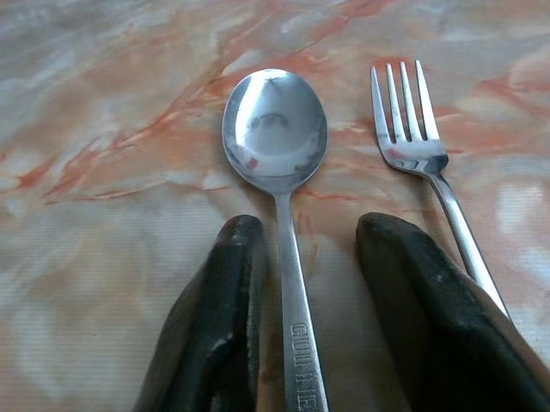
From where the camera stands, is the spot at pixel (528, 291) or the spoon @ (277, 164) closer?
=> spot at pixel (528, 291)
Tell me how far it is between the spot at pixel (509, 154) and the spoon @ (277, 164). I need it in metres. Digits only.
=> 0.081
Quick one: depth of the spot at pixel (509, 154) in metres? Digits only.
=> 0.121
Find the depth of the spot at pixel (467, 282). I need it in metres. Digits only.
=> 0.070
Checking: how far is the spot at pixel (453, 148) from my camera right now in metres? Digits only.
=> 0.125
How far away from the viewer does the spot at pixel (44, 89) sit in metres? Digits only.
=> 0.193
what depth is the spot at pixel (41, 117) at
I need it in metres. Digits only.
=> 0.175
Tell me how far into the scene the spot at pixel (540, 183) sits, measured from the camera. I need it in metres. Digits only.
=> 0.111
